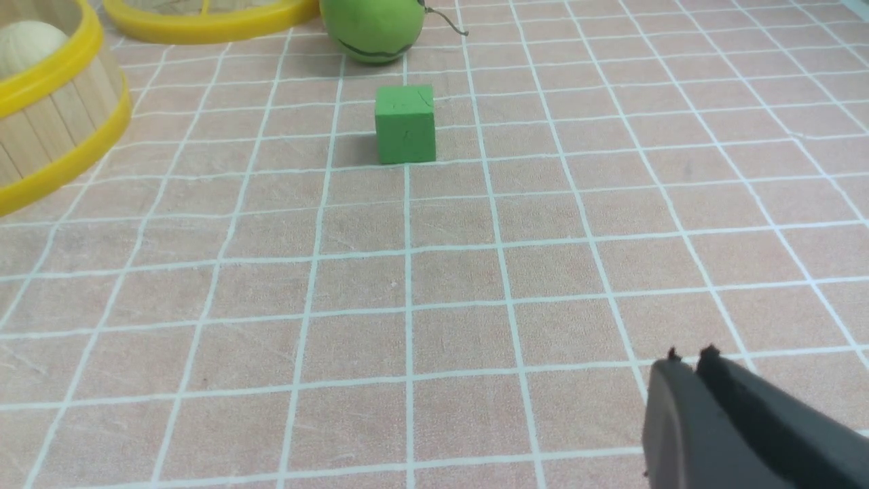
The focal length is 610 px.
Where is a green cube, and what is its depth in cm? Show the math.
Pixel: (405, 123)
Endpoints: (403, 86), (407, 162)
Size in the image = √((407 - 403)² + (162 - 86)²) = 76 px
True size ≈ 4.6 cm
Distance = focal length × true size / size in the image = 610 × 4.6 / 76 = 36.9 cm
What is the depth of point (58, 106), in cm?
36.9
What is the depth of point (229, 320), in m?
0.296
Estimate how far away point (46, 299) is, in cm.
31.2
